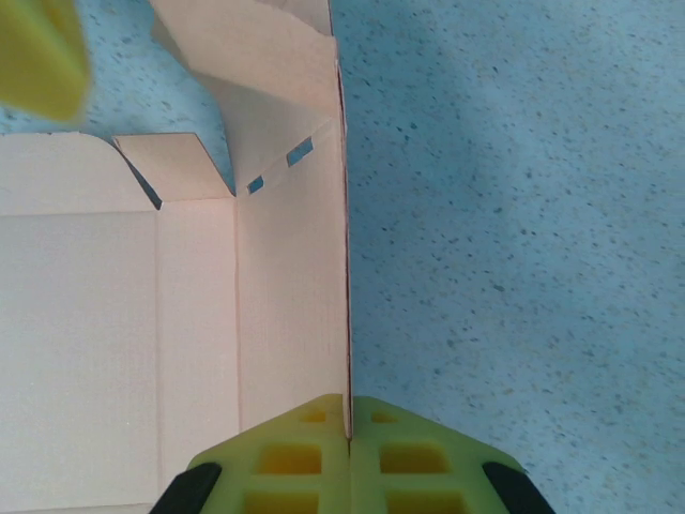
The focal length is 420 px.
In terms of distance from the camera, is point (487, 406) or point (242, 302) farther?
point (487, 406)

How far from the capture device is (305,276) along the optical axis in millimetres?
125

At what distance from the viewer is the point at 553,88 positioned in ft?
0.89

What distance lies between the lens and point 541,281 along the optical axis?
25.0 cm

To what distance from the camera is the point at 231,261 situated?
0.20 metres

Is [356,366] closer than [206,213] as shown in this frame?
No

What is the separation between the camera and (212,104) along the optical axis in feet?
0.78

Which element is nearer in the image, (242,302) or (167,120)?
(242,302)

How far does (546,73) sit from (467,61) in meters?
0.06

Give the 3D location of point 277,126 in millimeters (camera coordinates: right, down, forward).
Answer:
(-22, -46, 142)

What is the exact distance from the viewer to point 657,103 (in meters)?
0.28

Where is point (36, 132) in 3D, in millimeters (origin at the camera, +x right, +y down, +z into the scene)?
(-161, -68, 217)

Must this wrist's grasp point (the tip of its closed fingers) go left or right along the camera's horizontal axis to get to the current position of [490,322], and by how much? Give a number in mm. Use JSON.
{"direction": "right", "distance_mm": 83}

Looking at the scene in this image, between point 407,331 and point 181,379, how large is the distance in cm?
11.9

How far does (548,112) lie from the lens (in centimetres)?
26.7

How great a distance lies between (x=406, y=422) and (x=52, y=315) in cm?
19.2

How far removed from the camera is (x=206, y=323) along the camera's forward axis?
20.0cm

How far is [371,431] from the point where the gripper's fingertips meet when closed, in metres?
0.02

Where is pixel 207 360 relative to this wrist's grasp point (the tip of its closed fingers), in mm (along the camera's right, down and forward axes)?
(-67, 12, 106)

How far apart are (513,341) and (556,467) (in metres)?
0.07

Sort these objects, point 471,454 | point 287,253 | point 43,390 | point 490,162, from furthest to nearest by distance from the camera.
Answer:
point 490,162
point 43,390
point 287,253
point 471,454

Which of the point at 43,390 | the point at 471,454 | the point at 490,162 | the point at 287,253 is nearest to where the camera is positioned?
the point at 471,454

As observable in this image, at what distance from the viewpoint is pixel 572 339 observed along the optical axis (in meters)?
0.25

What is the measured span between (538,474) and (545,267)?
11.9 cm

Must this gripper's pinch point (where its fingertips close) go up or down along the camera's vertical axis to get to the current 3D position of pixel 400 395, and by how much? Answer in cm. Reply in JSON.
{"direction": "down", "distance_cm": 3.9}

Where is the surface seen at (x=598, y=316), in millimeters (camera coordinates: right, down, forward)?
(155, 33, 252)

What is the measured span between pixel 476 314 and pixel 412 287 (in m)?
0.04
